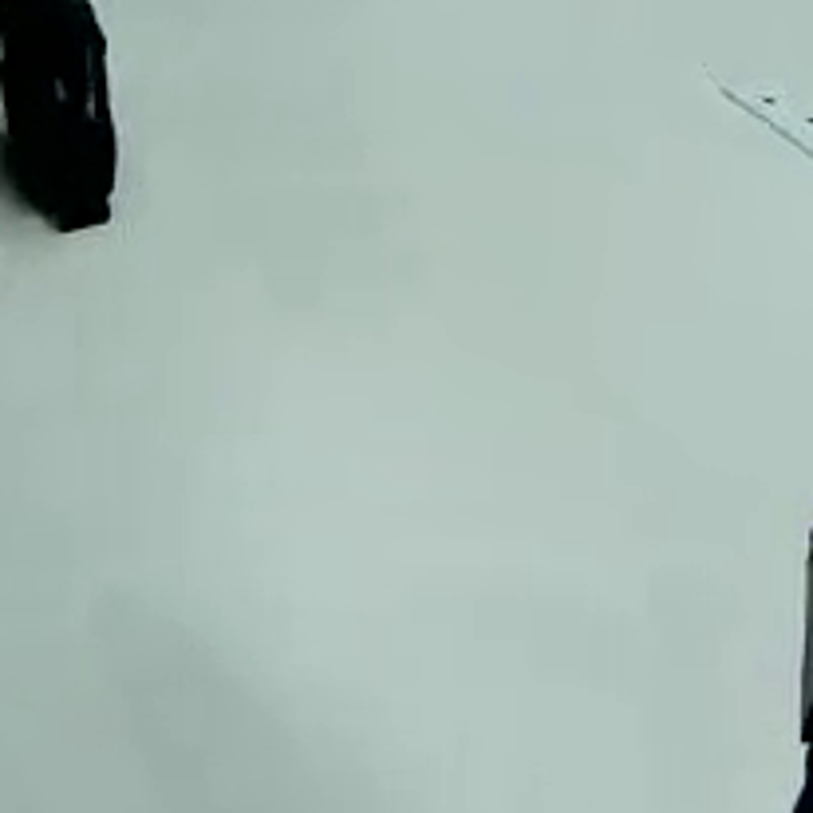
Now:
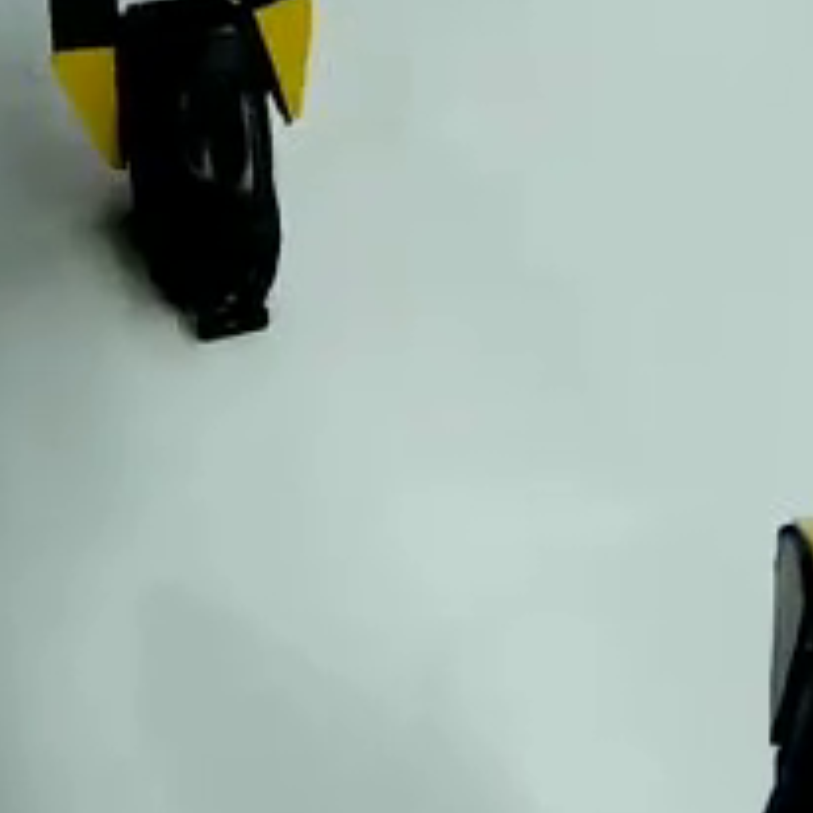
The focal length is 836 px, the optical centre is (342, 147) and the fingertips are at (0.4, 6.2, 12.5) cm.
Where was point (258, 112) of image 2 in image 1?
[97, 58]
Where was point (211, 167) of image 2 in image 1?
[63, 93]
